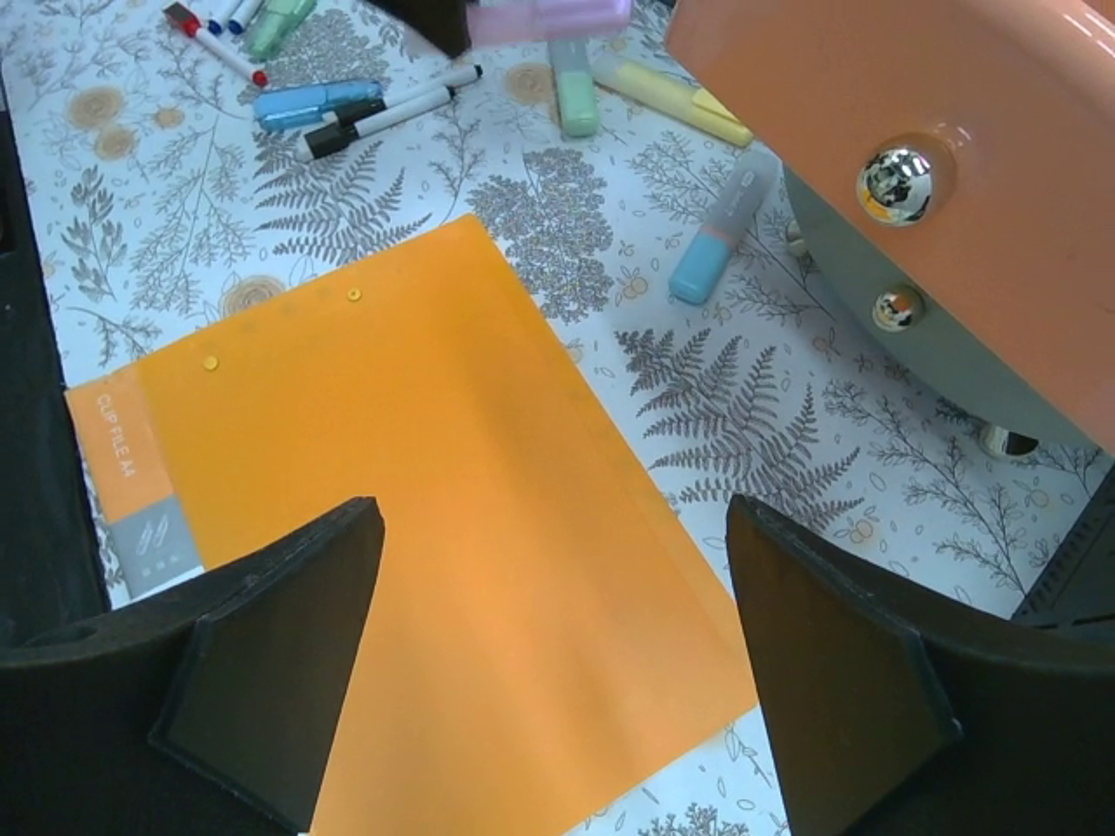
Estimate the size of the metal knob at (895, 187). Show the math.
Physical span ~ 1.9 cm
Opposite edges: (895, 147), (895, 225)
Span in pixels = 225 - 147 = 78 px
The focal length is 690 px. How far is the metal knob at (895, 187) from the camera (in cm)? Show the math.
Distance from the camera = focal length * physical span / span in pixels = 690 * 1.9 / 78 = 16.8 cm
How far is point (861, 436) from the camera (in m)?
0.363
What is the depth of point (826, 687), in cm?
9.4
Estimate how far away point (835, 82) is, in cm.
18.7
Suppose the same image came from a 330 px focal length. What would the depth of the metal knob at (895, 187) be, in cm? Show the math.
Distance from the camera = focal length * physical span / span in pixels = 330 * 1.9 / 78 = 8.0 cm
